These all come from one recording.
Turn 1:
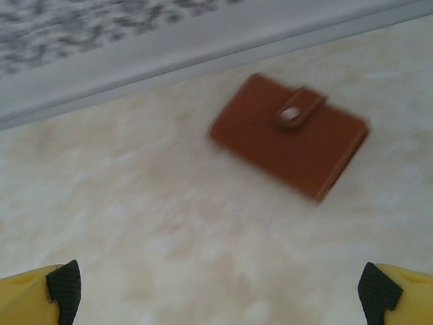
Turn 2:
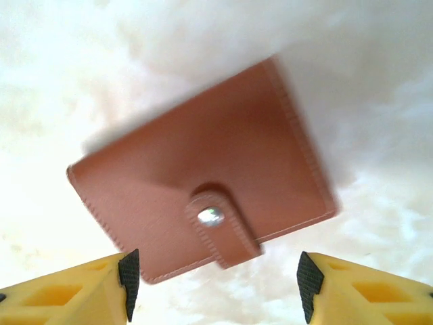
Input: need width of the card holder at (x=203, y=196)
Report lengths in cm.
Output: 10.2 cm
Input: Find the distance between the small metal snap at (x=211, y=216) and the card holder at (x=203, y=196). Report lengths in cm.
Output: 1.0 cm
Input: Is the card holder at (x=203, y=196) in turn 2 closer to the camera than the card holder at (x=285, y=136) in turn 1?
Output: yes
